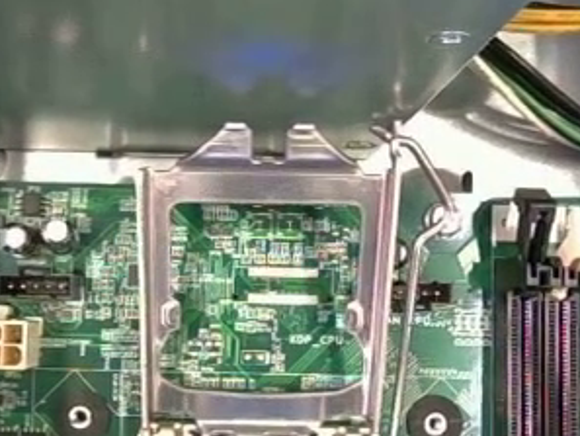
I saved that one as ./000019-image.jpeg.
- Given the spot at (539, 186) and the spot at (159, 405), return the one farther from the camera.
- the spot at (539, 186)
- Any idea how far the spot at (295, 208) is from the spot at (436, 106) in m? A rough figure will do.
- 0.04 meters
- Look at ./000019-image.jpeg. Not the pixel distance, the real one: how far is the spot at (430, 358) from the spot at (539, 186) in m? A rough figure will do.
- 0.05 meters
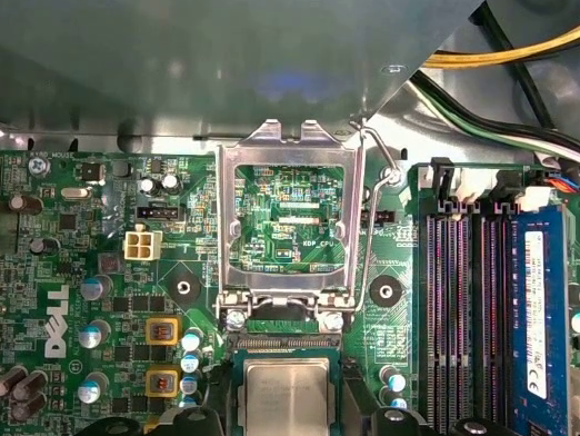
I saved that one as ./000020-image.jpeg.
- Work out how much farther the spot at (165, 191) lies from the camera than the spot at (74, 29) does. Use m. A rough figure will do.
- 0.08 meters
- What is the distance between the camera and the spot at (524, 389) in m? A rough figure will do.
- 0.16 meters
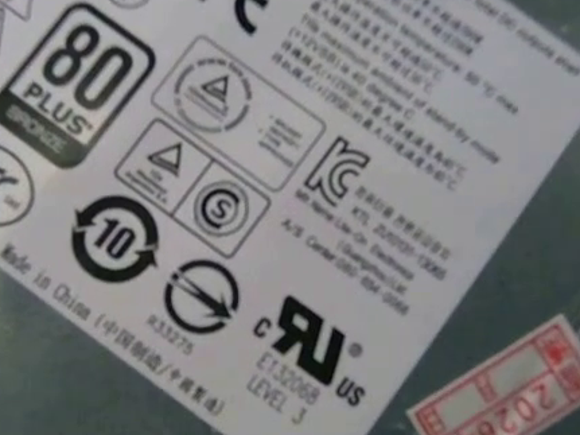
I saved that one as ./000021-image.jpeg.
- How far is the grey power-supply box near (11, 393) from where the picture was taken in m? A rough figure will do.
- 0.04 meters
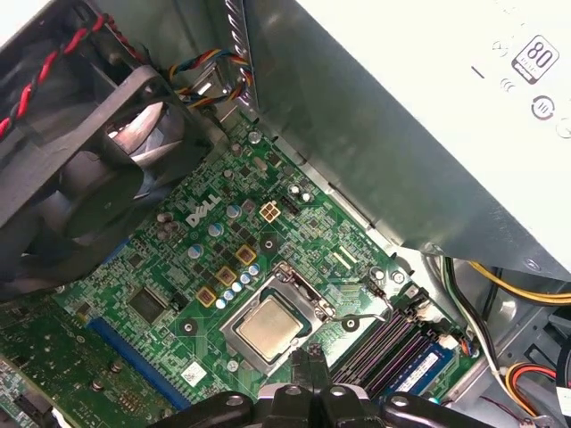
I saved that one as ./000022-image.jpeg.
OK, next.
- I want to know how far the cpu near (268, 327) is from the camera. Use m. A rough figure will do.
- 0.23 meters
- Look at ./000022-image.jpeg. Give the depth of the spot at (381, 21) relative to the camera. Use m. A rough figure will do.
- 0.09 meters
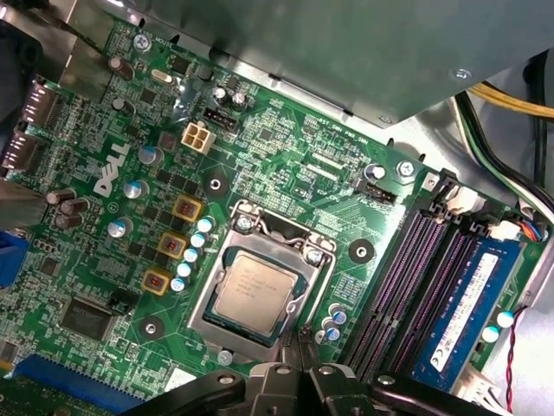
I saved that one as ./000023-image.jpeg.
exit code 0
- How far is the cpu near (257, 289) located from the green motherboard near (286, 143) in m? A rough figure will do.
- 0.07 meters
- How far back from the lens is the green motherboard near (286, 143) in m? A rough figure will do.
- 0.16 meters
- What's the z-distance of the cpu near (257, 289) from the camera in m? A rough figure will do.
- 0.16 meters
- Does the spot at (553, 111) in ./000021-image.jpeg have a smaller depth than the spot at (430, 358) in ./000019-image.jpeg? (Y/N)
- Y
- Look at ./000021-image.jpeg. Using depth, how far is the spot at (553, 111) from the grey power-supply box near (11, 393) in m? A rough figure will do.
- 0.05 meters
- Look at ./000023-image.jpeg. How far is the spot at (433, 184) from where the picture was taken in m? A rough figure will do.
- 0.16 meters
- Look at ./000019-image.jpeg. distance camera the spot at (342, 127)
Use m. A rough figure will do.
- 0.15 meters
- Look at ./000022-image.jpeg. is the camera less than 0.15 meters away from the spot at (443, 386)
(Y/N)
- N
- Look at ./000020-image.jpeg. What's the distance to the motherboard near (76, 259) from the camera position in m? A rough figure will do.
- 0.16 meters
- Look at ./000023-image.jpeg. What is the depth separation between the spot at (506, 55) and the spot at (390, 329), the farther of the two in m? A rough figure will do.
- 0.08 meters
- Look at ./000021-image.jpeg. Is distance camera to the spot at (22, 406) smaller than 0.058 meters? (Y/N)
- Y
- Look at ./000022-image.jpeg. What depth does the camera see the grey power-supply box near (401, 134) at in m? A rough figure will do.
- 0.11 meters
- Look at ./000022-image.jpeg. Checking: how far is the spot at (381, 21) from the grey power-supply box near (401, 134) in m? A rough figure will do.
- 0.03 meters
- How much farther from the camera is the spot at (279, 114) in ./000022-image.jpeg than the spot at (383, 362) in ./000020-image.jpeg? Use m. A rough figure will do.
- 0.03 meters
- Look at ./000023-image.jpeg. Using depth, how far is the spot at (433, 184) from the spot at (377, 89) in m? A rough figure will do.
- 0.06 meters
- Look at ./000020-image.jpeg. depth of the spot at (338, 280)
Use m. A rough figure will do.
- 0.16 meters
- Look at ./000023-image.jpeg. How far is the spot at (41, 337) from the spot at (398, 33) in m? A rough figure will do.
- 0.19 meters
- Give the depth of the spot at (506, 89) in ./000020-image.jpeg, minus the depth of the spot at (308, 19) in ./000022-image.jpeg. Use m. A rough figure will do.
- 0.09 meters
